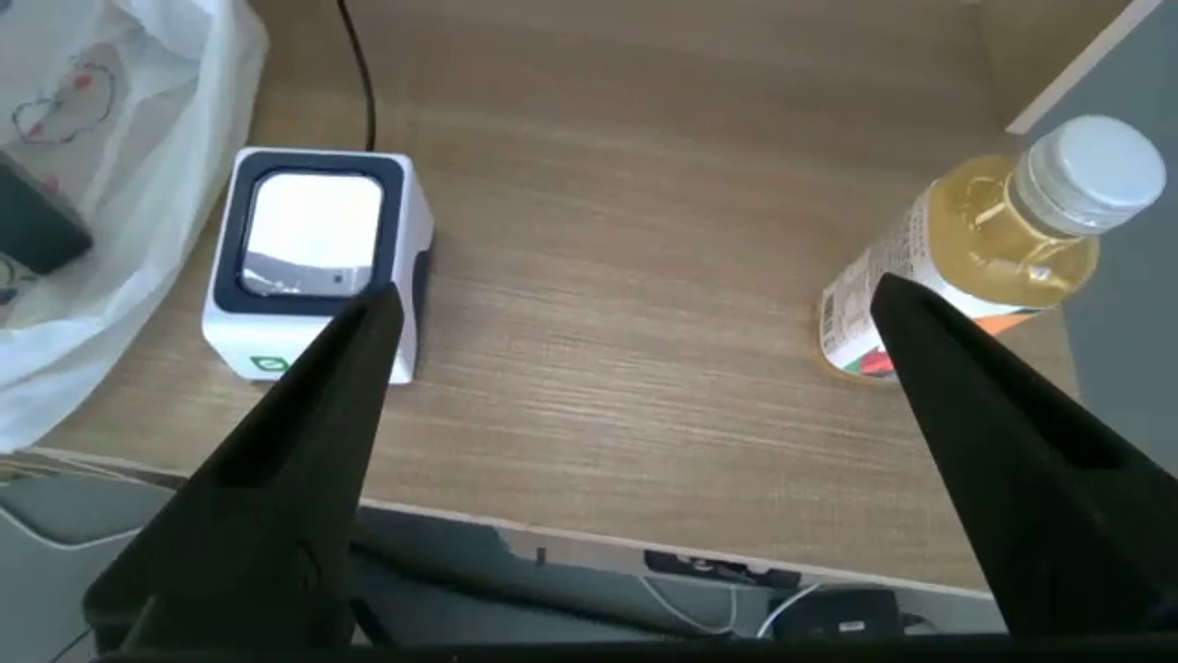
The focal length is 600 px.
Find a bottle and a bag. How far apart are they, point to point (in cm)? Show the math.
Bottle: at (996, 240), depth ≈ 23.3 cm
Bag: at (129, 72), depth ≈ 40.8 cm
Gap in the image plane ≈ 49.5 cm
Depth gap = 40.8 - 23.3 = 17.5 cm
Distance = √(gap in the image plane² + depth gap²) = √(49.5² + 17.5²) = 52.5 cm
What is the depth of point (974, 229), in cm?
23.7
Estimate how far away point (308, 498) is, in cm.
7.9
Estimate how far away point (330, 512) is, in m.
0.09
